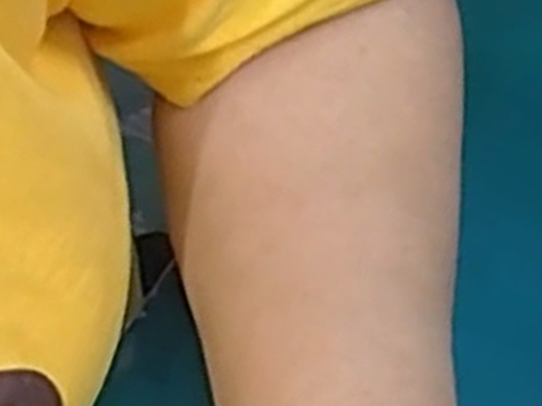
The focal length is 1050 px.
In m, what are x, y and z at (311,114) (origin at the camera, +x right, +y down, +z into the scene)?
(0.010, -0.022, 0.259)

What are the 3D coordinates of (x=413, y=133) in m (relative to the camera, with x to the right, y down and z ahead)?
(0.037, -0.018, 0.268)

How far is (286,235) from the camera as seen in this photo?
0.811 feet

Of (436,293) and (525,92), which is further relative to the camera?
(525,92)

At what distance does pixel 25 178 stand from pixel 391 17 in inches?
4.34

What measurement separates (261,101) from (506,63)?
13.4 cm

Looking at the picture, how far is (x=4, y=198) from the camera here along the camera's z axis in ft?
0.677

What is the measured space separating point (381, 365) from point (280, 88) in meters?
0.076

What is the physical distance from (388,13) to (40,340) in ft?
0.386

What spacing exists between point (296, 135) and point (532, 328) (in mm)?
93

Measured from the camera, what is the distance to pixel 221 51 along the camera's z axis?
0.852ft

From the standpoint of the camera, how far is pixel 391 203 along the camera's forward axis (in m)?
0.251

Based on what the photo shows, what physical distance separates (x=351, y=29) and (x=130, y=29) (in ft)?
0.180

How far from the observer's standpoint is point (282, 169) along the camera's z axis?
253mm

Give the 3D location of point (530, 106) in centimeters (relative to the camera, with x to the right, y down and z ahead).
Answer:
(8.8, -3.2, 34.8)

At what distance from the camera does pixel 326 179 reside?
0.251 metres

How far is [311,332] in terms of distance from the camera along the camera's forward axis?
232 mm

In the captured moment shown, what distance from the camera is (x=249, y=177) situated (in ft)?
0.842

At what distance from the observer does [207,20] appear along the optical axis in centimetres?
24.1
